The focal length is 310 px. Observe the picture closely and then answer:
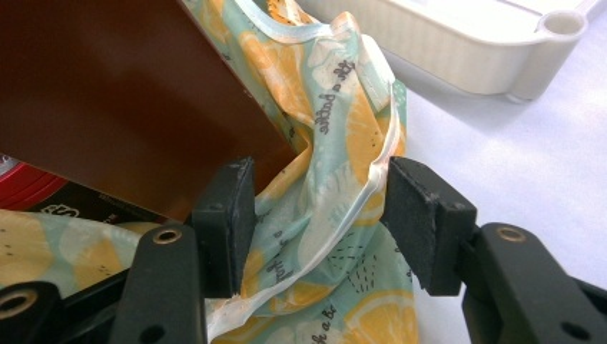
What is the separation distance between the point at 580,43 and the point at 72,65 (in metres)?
0.220

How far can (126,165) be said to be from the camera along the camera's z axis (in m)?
0.086

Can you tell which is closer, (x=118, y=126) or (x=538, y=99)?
(x=118, y=126)

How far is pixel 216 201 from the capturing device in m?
0.071

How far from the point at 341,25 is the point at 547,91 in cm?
11.5

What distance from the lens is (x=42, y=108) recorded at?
6.4 centimetres

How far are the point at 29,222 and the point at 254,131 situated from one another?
0.087 meters

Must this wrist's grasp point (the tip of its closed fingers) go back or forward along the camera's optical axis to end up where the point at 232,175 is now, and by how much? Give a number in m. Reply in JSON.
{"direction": "back", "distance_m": 0.029}

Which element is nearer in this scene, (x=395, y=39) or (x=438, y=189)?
(x=438, y=189)

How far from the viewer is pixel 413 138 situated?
0.518ft

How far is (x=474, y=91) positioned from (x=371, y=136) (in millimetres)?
89

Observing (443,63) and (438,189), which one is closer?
(438,189)

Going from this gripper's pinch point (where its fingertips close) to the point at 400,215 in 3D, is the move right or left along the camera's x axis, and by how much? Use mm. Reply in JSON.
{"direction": "right", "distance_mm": 18}

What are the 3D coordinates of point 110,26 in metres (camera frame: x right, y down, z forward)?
(-0.037, -0.028, 0.060)

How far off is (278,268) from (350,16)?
9.3cm

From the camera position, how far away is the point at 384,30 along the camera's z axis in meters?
0.172

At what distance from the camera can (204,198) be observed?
0.072 m

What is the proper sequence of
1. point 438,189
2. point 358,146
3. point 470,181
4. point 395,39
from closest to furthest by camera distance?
point 438,189
point 358,146
point 470,181
point 395,39

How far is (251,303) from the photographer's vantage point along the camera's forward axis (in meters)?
0.085

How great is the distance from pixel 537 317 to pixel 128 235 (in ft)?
0.415

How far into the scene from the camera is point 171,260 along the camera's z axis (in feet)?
0.197

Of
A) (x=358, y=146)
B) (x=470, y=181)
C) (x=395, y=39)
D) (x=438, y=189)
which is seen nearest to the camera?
(x=438, y=189)

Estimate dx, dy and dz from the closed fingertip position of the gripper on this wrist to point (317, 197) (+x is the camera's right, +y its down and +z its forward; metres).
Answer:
(-0.004, 0.002, -0.009)

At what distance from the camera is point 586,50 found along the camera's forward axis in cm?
15.9

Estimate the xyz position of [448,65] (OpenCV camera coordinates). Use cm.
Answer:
(7.2, -5.3, 15.3)

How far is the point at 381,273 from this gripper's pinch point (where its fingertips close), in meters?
0.040

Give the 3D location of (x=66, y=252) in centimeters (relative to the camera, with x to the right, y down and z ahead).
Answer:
(-8.9, 3.1, 11.7)
